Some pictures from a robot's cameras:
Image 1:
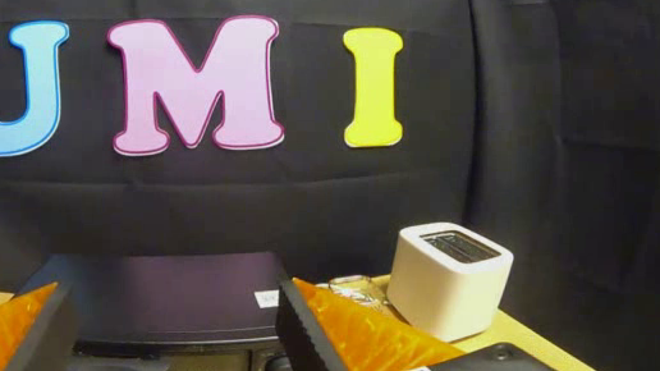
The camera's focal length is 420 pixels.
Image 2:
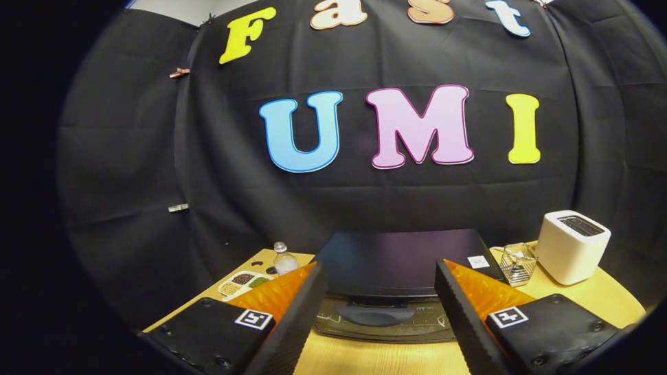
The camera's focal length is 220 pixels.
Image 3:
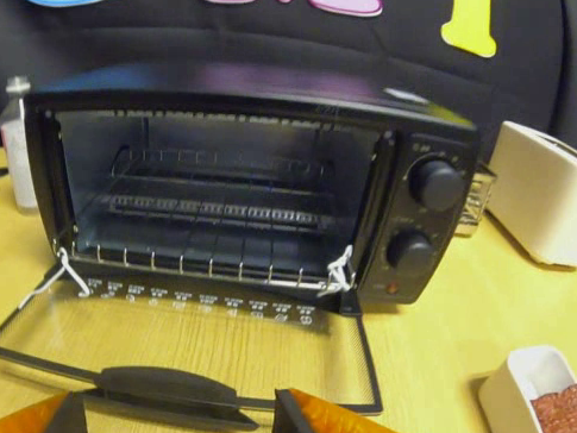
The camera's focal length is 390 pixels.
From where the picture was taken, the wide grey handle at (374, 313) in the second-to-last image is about 248 millimetres away.
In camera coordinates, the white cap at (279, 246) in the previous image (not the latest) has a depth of 499 millimetres.
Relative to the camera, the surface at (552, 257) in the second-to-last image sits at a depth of 336 millimetres.
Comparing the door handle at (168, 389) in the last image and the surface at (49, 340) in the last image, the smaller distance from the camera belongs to the door handle at (168, 389) in the last image.
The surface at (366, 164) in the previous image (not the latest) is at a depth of 763 millimetres.
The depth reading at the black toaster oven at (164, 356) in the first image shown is 344 millimetres.
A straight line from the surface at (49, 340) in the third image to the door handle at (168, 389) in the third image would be 125 millimetres long.
